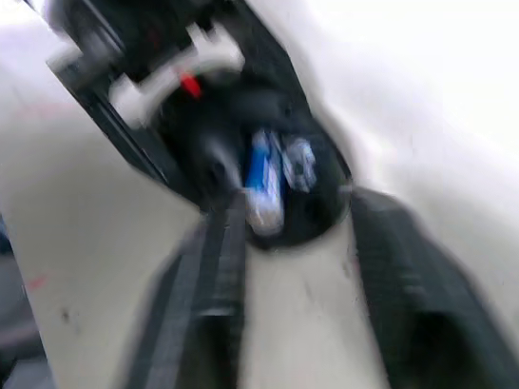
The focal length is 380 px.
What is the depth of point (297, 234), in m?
0.14
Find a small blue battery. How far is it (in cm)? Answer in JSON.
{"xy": [265, 176], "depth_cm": 14.1}
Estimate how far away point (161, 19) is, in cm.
15.3
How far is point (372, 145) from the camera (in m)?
0.17
